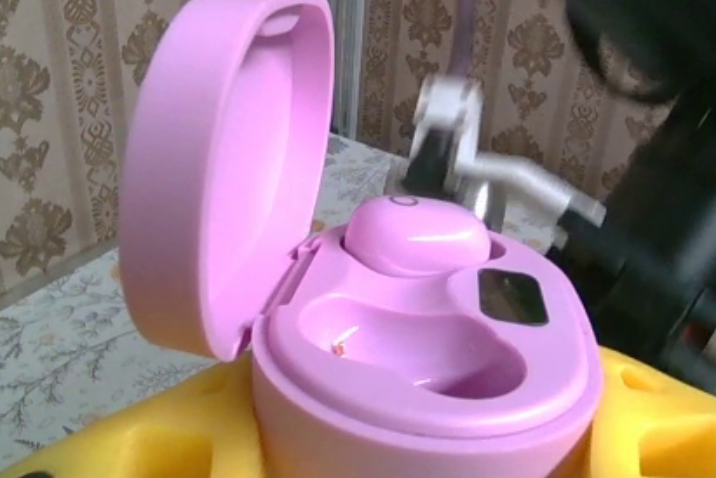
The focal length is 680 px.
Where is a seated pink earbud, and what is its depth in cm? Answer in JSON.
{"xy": [401, 236], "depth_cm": 9.5}
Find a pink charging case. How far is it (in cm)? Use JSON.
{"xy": [429, 368], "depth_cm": 8.2}
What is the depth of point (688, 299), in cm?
17.9
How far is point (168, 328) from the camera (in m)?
0.082
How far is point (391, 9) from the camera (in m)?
0.853
